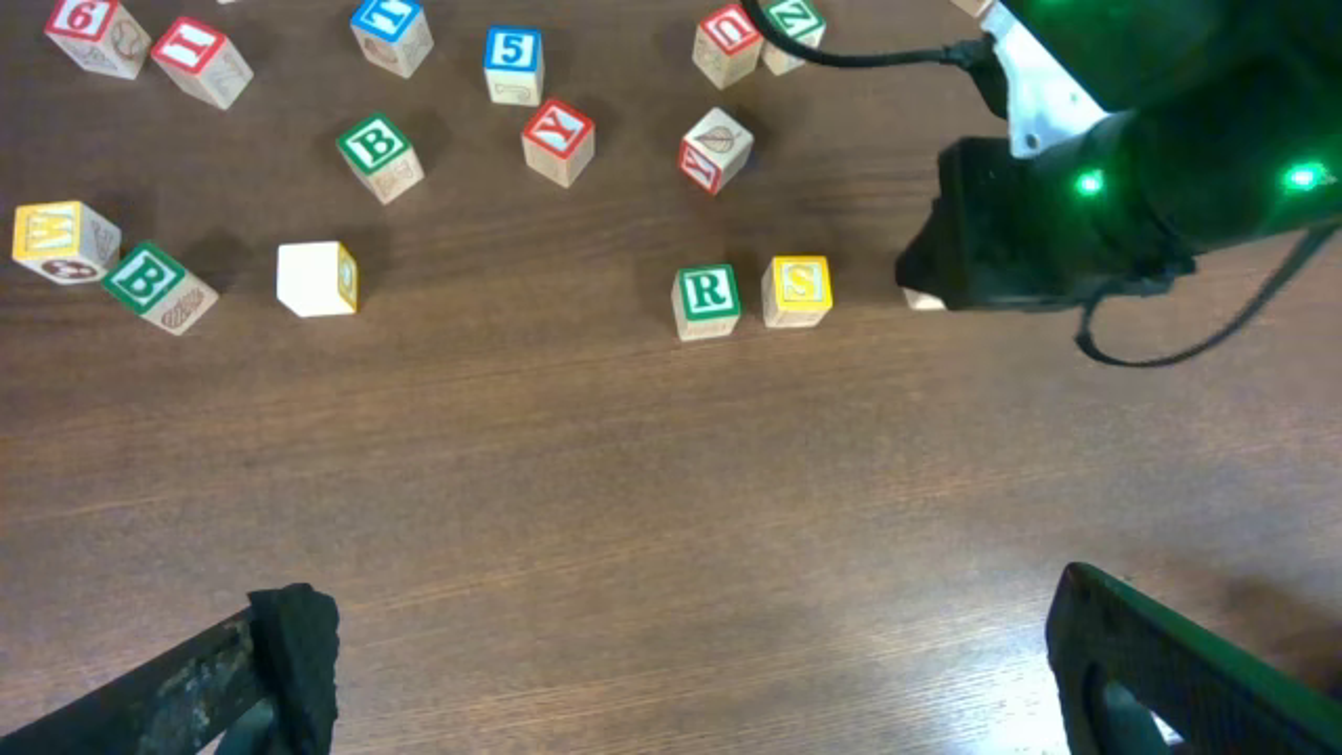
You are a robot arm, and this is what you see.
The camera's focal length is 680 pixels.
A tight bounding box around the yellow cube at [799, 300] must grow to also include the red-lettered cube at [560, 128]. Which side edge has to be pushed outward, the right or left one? Left
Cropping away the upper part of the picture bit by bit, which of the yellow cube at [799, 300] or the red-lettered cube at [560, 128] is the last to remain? The yellow cube
